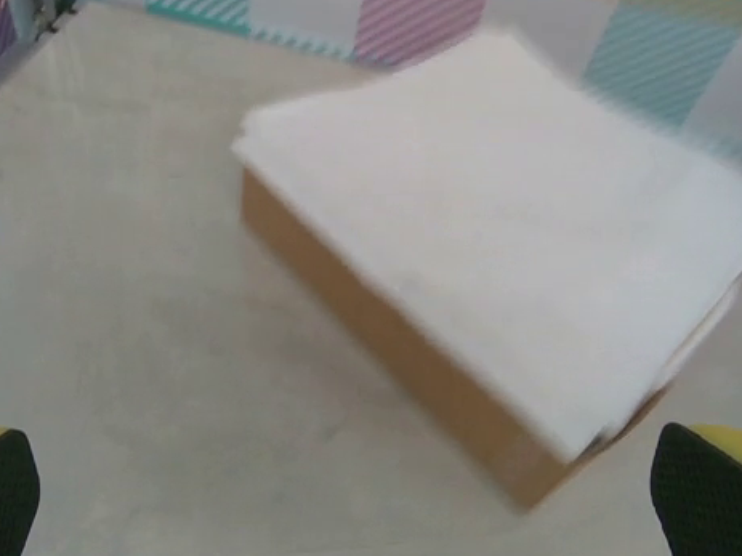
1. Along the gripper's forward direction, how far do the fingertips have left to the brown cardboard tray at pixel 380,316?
Around 6.1 in
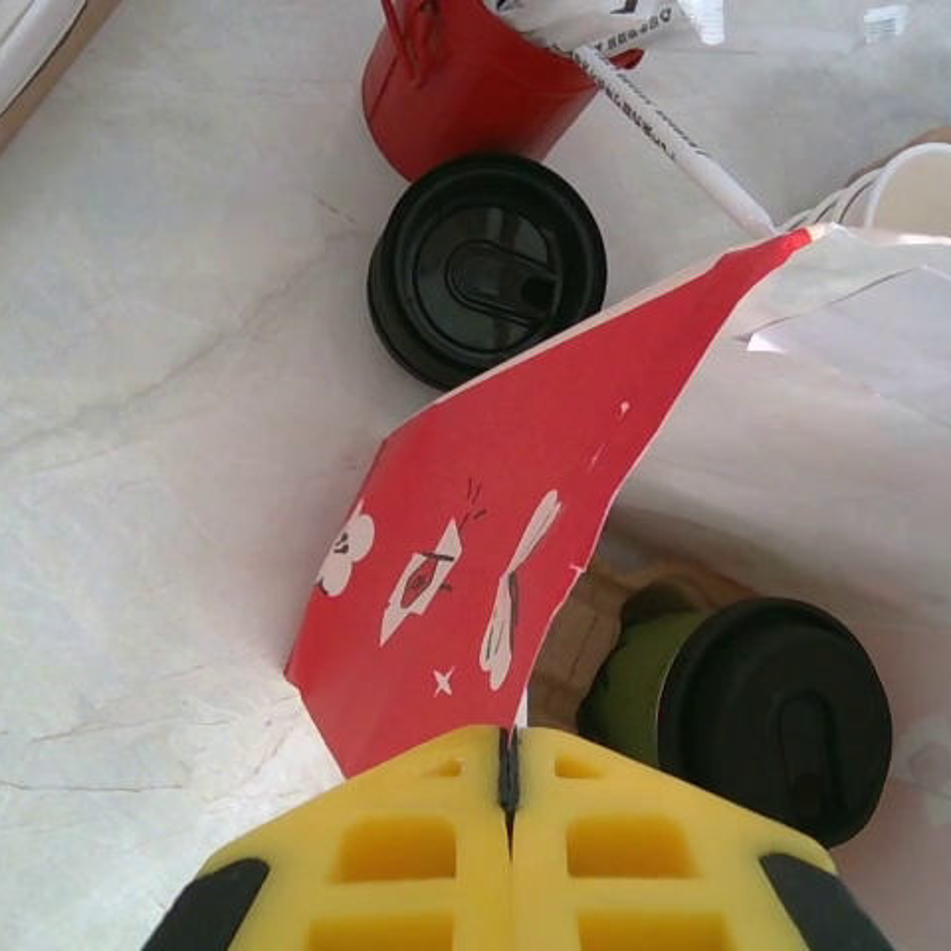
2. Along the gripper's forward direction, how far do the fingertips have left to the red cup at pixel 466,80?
Around 9.8 in
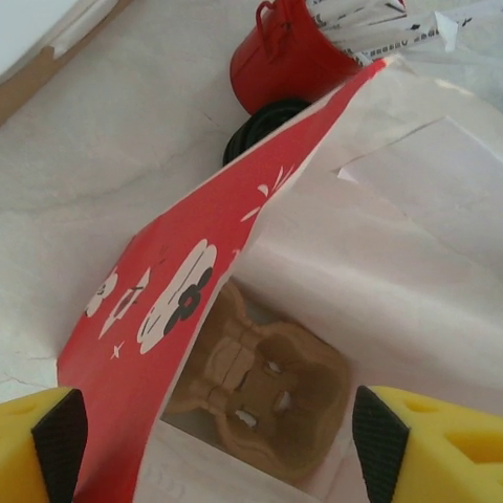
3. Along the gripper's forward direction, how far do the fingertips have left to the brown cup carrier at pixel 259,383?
Around 7.6 in
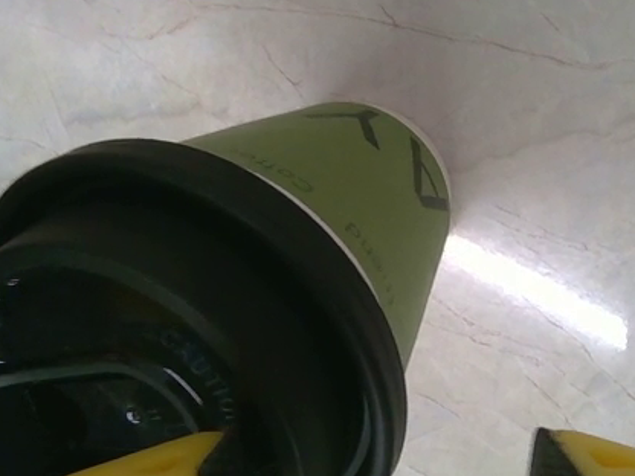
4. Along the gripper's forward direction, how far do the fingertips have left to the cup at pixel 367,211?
Around 1.6 in
